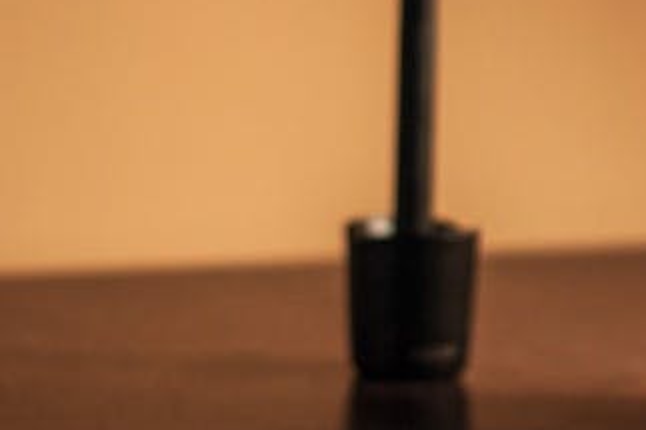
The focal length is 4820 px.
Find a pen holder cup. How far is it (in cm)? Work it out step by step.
Pixel: (409, 299)
Endpoints: (409, 231), (411, 377)
Apparent size = √((411 − 409)² + (377 − 231)²) = 146 px
Physical size ≈ 4.9 cm
Depth = focal length × physical size / apparent size = 4820 × 4.9 / 146 = 161.8 cm
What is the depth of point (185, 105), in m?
1.886
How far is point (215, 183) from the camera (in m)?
1.896
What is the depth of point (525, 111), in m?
1.982
